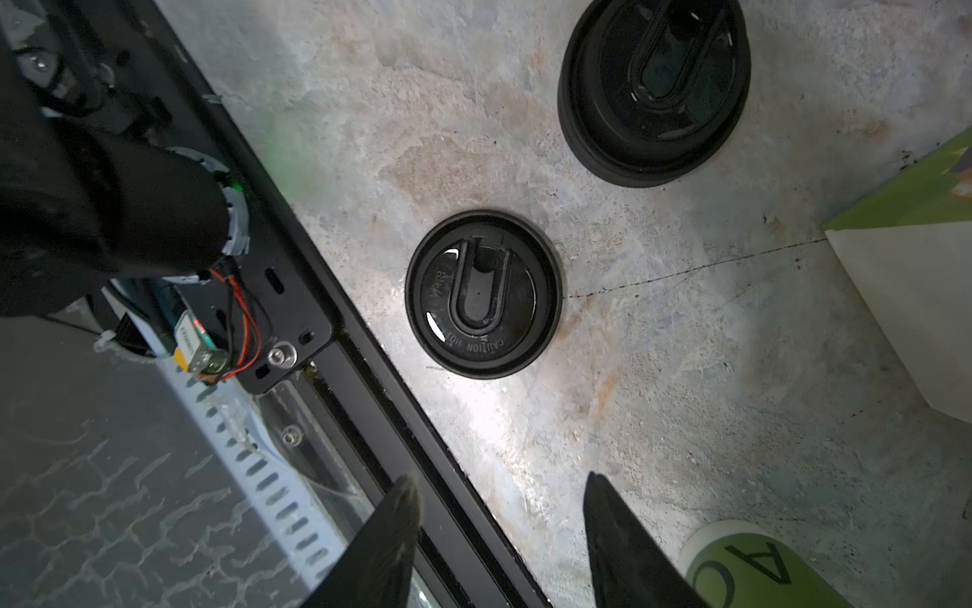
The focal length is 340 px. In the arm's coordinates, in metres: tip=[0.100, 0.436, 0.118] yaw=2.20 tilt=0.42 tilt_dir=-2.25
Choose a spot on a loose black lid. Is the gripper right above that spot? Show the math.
Loose black lid: pixel (482, 295)
Where the gripper would land: (517, 378)
Error right in the image ≈ -0.016 m
Error up in the image ≈ 0.048 m
Image right, in the arm's axes = (cos(yaw), sin(yaw)) = (cos(2.20), sin(2.20)) = (-0.589, 0.808)
Image up, in the arm's axes = (-sin(yaw), cos(yaw)) = (-0.808, -0.589)
Move = error right × image right + error up × image up = -0.016 × (-0.589, 0.808) + 0.048 × (-0.808, -0.589) = (-0.029, -0.041) m
Target = tip + move = (0.100, 0.436) + (-0.029, -0.041) = (0.071, 0.395) m
Distance to move = √((-0.029)² + (-0.041)²) = 0.050 m
Lined up (within 0.02 m)? 0.050 ≥ 0.02, so no
